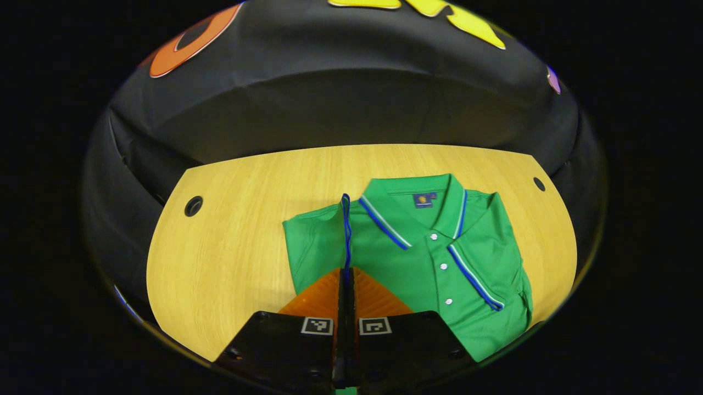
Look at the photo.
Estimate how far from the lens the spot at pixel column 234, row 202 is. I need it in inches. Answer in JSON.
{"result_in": 9.9}
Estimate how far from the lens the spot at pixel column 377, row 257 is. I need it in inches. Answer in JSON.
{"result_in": 7.6}
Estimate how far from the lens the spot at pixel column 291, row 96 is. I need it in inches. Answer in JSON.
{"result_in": 9.0}
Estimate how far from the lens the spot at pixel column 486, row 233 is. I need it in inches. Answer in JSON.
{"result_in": 7.5}
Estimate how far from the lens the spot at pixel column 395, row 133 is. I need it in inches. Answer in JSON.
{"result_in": 12.2}
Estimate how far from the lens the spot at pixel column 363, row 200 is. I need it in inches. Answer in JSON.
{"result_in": 9.4}
